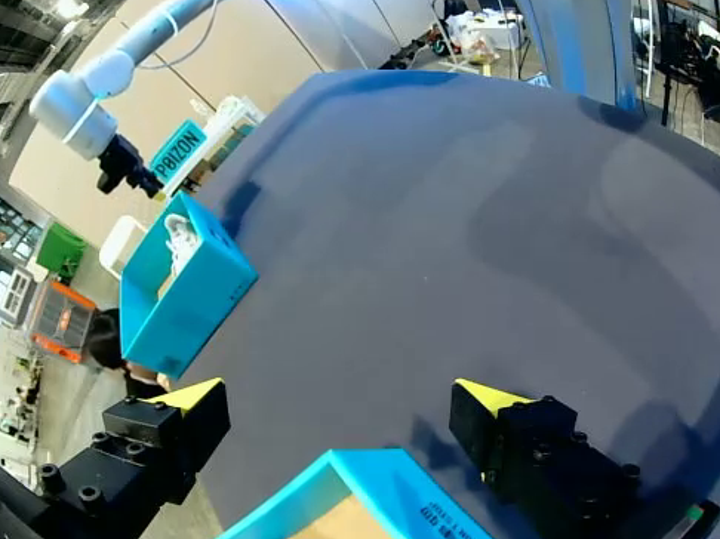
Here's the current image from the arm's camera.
Range to the spot at column 380, row 363? Use centimeters. Return JSON. Answer: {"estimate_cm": 38.3}
Give the depth of the spot at column 582, row 151 relative to the camera. Use centimeters. Return JSON. Answer: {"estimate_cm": 36.6}
what depth is the spot at column 97, row 354 at
Use centimeters. Return JSON. Answer: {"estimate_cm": 66.7}
